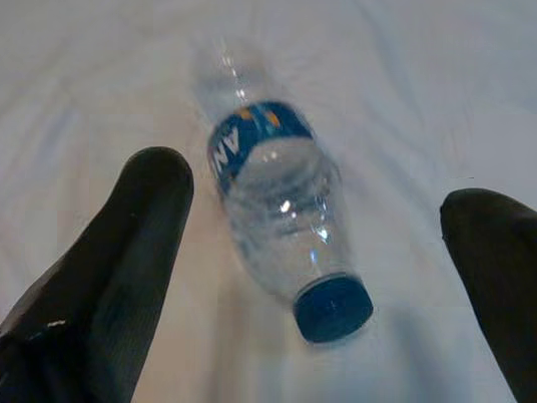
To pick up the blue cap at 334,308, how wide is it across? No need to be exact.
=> 3 centimetres
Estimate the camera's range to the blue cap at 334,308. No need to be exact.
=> 17 centimetres
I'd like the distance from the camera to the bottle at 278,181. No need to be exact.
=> 20 centimetres
